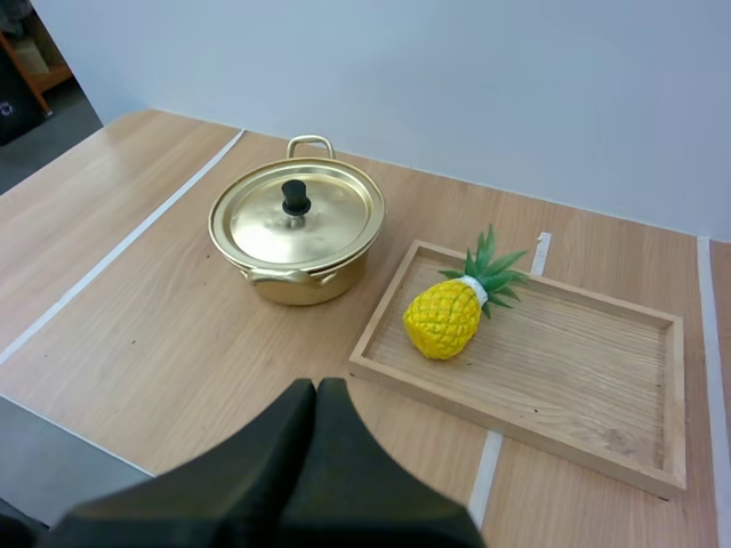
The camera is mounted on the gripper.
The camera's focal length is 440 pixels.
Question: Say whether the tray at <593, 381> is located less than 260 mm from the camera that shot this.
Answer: No.

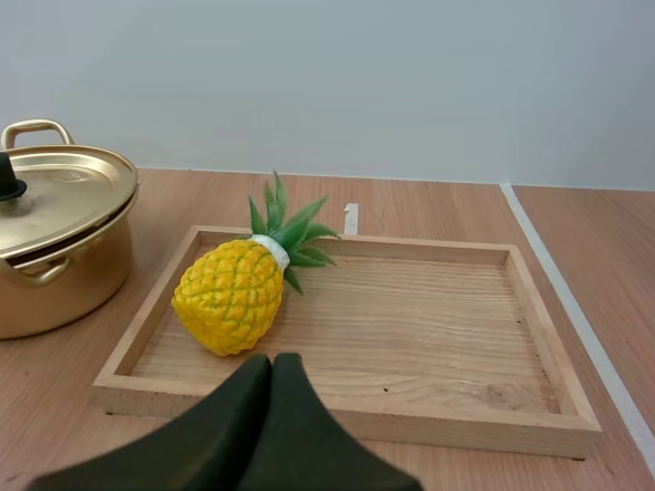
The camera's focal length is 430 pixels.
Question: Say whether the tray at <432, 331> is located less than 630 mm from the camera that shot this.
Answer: Yes.

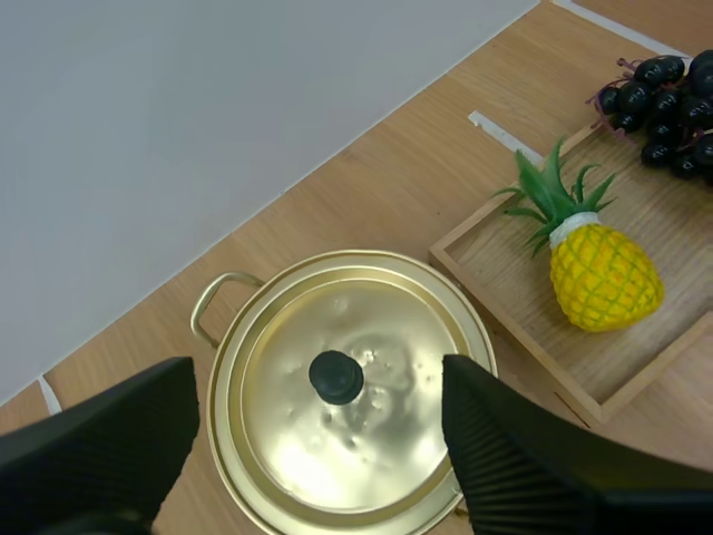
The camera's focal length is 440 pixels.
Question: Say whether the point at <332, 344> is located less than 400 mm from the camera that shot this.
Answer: Yes.

